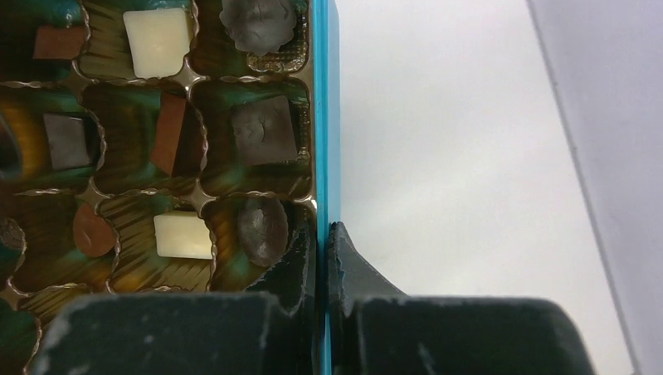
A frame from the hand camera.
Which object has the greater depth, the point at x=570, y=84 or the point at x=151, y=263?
point at x=570, y=84
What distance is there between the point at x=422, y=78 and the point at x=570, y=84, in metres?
0.227
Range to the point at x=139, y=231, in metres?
0.171
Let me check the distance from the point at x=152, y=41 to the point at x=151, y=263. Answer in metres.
0.103
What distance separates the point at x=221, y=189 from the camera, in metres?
0.160
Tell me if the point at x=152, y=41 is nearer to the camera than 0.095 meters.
No
